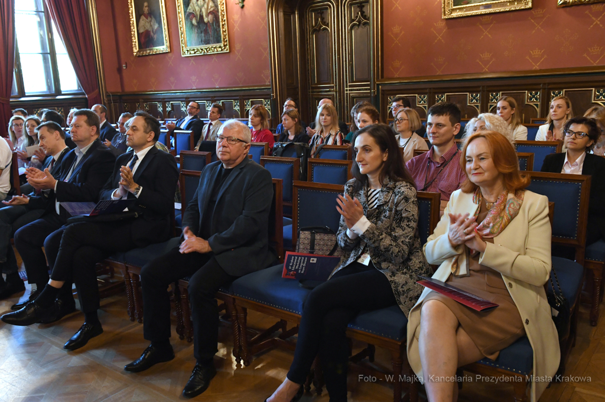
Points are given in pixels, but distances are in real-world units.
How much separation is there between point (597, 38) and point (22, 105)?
10.7m

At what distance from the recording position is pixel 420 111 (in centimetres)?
762

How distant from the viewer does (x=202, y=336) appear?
247 centimetres

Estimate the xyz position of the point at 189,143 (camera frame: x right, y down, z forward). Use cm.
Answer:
(-130, -66, 555)

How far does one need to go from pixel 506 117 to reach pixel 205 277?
375cm

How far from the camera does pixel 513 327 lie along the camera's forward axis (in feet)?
6.05

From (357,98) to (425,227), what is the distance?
6553 mm

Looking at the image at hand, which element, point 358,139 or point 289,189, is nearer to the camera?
point 358,139

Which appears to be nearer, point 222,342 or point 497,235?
point 497,235

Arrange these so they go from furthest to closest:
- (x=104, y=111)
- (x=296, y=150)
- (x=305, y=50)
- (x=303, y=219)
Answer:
1. (x=305, y=50)
2. (x=104, y=111)
3. (x=296, y=150)
4. (x=303, y=219)

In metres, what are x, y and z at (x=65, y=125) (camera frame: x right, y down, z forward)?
(-5.13, -1.64, 10.44)

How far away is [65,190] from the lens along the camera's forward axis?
11.2ft

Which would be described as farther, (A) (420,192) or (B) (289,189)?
(B) (289,189)

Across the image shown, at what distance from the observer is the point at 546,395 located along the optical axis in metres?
2.18

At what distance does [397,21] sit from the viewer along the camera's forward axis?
297 inches

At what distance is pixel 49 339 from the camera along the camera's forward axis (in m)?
3.09

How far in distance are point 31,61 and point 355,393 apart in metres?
11.1

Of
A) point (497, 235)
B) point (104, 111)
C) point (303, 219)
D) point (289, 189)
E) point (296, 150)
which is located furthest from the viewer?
point (104, 111)

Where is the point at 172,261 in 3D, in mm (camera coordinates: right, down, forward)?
(-733, 343, 2709)

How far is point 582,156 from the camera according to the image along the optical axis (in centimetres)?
323

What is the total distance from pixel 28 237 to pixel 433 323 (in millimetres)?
2908

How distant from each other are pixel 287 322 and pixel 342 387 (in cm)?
107

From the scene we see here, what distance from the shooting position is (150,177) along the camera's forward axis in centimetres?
322
